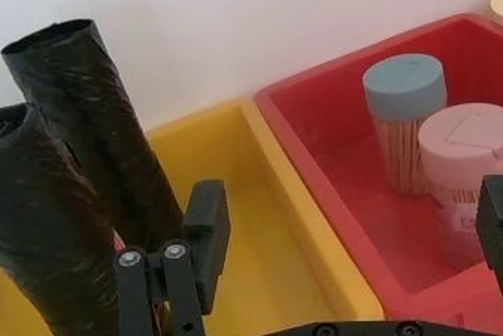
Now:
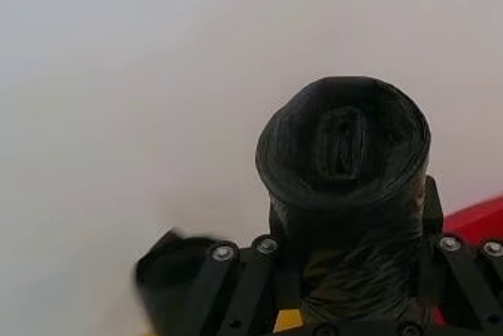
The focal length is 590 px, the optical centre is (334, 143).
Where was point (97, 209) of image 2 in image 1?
[5, 26]
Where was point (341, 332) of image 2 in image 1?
on the gripper
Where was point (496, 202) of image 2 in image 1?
[433, 25]
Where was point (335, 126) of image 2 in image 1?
moved
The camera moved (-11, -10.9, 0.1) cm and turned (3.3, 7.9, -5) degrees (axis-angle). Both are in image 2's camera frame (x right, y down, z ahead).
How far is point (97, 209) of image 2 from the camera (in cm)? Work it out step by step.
Match in image 1: (5, 26)
Lens distortion: small
With the camera's turn undone = (5, 26) rotated by (-3.3, -7.9, 5) degrees = (-95, 18)
Disparity in x = -95 - 97 = -192 px
Pixels from centre = -95 - 334 = -429 px
Depth = (focal length * move right - pixels from centre * move ahead) / disparity = (590 * (-11) - (-429) * 0.1) / (-192) = (-6490 - (-42.9)) / (-192) = -6447.1 / (-192) = 33.6 cm
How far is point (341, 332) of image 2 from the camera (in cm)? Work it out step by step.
Match in image 1: it moves with the camera, so can't triangulate
Depth ~ 11.5 cm
